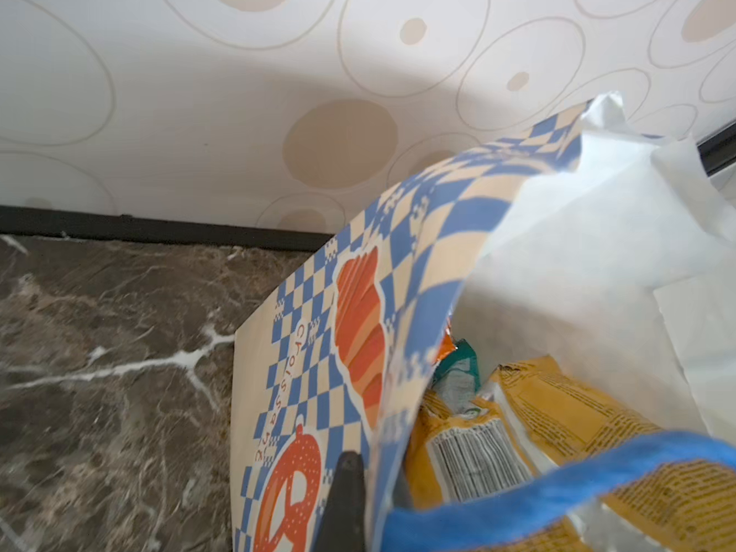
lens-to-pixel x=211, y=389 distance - 28.8 centimeters.
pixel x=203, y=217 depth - 36.0 centimeters.
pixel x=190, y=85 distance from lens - 24.3 centimeters.
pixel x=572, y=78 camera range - 30.9 centimeters.
